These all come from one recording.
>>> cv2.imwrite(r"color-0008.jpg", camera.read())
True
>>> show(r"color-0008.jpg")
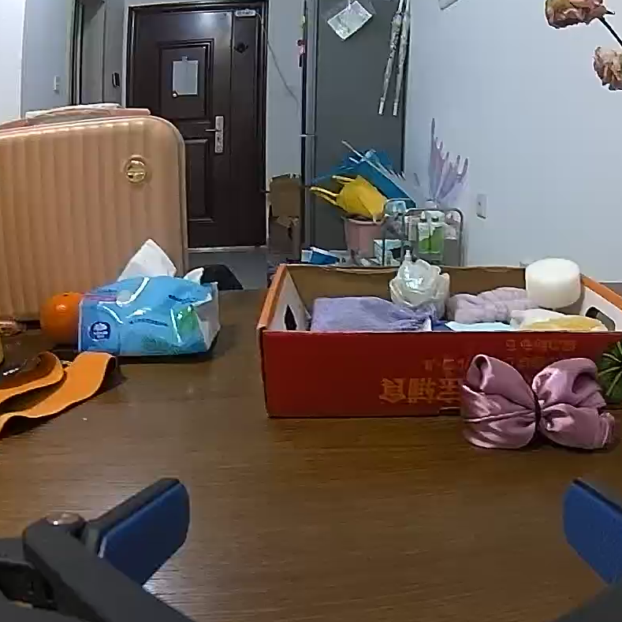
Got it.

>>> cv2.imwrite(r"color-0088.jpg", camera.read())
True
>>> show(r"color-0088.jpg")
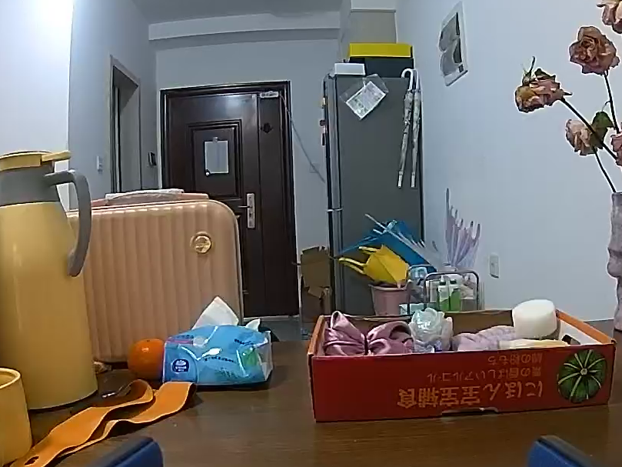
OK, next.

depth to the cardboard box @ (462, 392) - 56.8 centimeters
